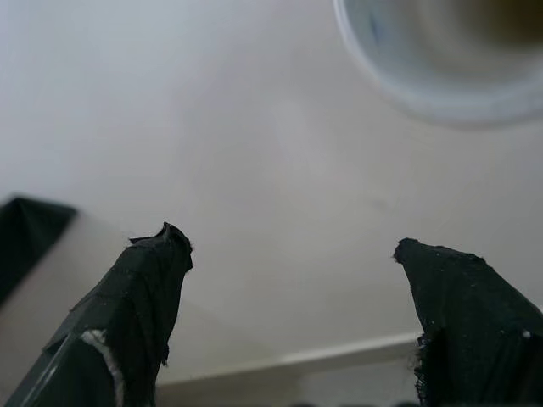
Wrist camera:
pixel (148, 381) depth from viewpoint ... 72 mm.
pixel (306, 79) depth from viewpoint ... 469 mm.
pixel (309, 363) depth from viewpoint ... 910 mm.
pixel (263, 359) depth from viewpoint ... 916 mm.
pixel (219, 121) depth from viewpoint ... 526 mm.
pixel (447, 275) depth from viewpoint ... 79 mm.
